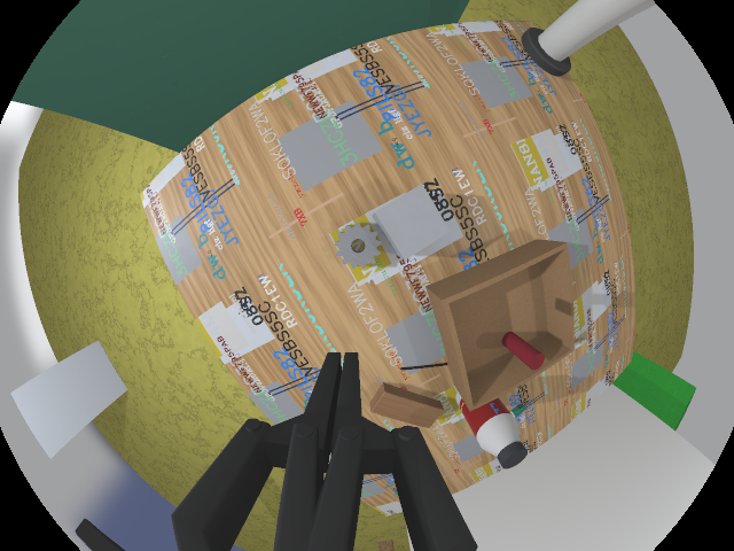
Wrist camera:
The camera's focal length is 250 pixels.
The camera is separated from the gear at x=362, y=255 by 22.9 centimetres.
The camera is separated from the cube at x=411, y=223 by 19.9 centimetres.
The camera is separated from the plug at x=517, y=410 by 28.9 centimetres.
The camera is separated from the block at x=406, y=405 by 26.2 centimetres.
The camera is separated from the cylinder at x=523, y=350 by 22.6 centimetres.
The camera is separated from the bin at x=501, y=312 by 26.4 centimetres.
